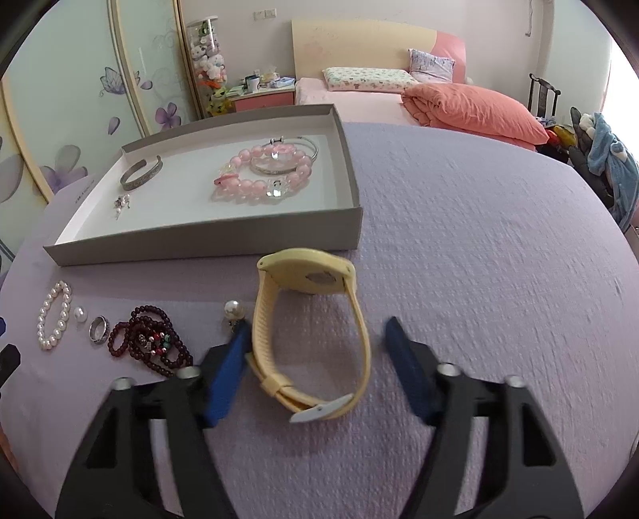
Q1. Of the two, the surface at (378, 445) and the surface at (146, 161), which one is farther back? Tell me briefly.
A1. The surface at (146, 161) is farther.

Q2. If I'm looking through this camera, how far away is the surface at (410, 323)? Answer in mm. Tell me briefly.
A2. Close to 126 millimetres.

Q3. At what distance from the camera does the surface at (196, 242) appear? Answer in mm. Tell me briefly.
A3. The depth is 142 millimetres.

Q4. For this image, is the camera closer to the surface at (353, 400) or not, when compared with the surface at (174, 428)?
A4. no

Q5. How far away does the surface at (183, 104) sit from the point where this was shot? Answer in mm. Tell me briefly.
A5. About 1432 millimetres.

